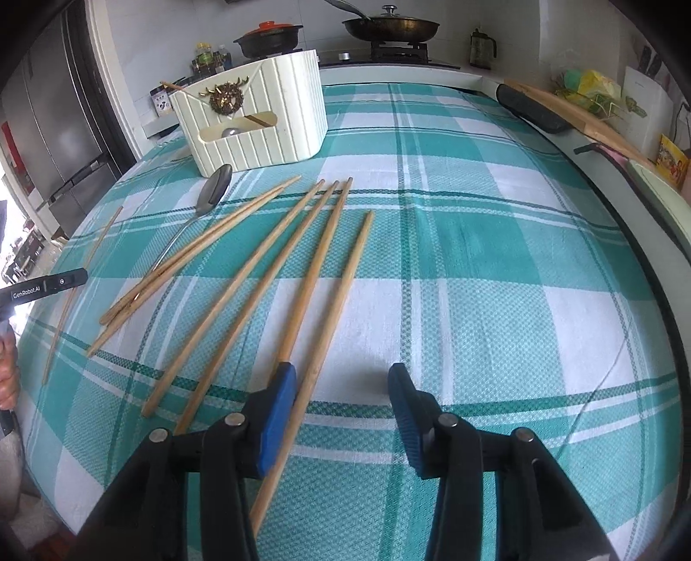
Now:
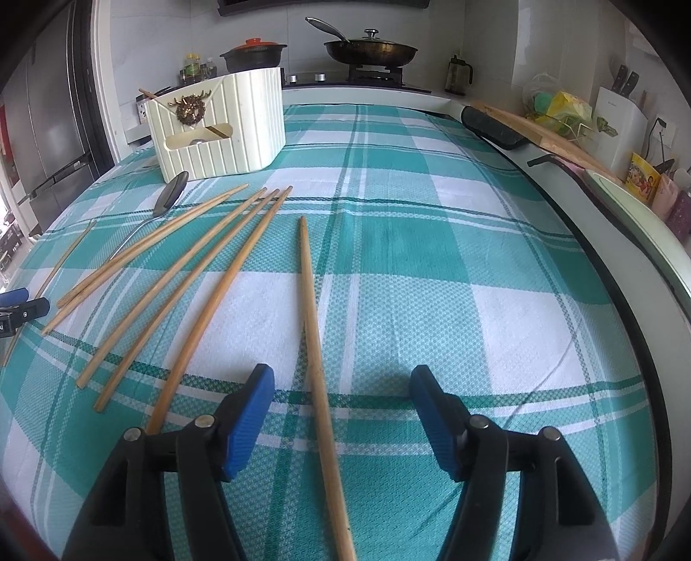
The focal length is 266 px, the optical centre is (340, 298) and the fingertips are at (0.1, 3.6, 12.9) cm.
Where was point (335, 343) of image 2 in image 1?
[433, 354]
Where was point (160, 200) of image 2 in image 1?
[202, 196]
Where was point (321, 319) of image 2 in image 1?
[417, 329]
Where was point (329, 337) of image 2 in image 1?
[427, 348]
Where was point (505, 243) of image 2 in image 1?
[565, 239]
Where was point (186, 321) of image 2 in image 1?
[267, 337]
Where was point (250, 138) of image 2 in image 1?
[297, 126]
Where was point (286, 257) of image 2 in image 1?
[366, 261]
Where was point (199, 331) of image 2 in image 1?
[288, 348]
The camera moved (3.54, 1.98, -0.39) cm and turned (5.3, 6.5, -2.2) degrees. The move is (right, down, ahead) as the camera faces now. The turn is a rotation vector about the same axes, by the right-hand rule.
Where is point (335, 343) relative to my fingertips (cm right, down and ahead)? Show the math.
In image 1: (433, 354)
Lens distortion: too large to triangulate
Estimated depth ≈ 13.5 cm
Right of the camera = (x - centre x) * depth / focal length = (335 - 340) * 13.5 / 266 = -0.3 cm
Down from the camera = (y - centre y) * depth / focal length = (343 - 298) * 13.5 / 266 = 2.3 cm
Offset = (right, down, depth) - fingertips = (-0.3, 2.3, 13.5) - (0.1, 3.6, 12.9) = (-0.4, -1.3, 0.6) cm
Between the fingers? maybe
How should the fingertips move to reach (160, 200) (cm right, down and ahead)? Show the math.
In image 1: (202, 196)
Lens distortion: too large to triangulate
Estimated depth ≈ 22.9 cm
Right of the camera ≈ -19.9 cm
Down from the camera ≈ -10.8 cm
Offset = (right, down, depth) - fingertips = (-19.9, -10.8, 22.9) - (0.1, 3.6, 12.9) = (-20.0, -14.4, 10.0) cm
Between the fingers? no
